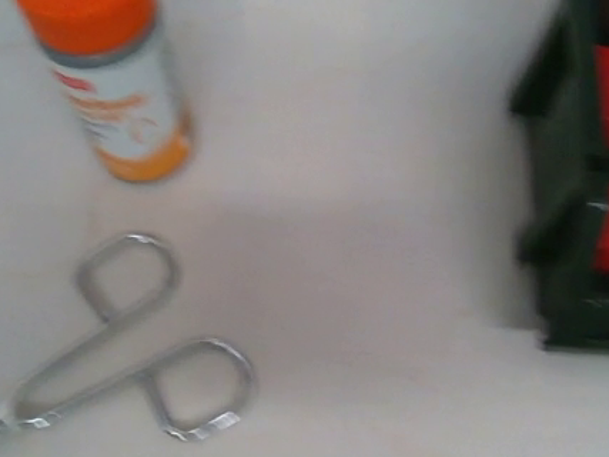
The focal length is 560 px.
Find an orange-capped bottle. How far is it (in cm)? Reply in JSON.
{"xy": [89, 2], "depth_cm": 19.8}
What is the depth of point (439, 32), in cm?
33.5
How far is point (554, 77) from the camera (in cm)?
27.2
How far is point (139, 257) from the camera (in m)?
0.279
